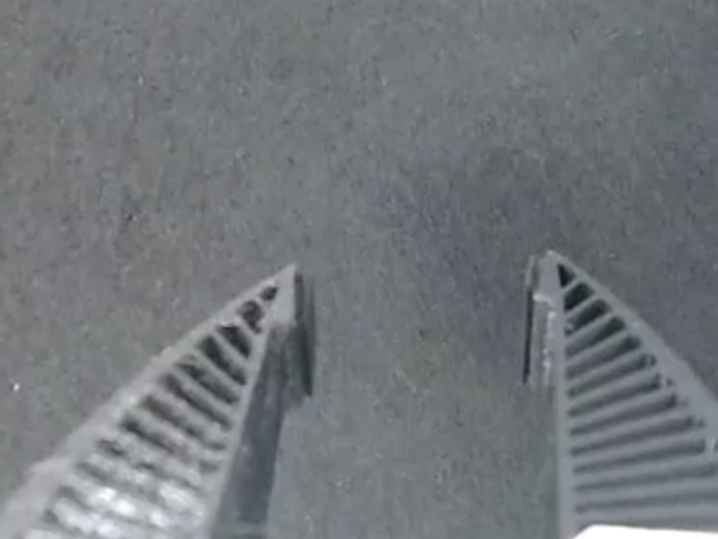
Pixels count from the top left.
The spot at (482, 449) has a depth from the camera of 18 centimetres.
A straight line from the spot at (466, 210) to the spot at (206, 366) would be 10 centimetres long.
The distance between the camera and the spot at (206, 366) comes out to 11 centimetres.
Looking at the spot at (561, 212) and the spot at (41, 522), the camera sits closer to the spot at (41, 522).
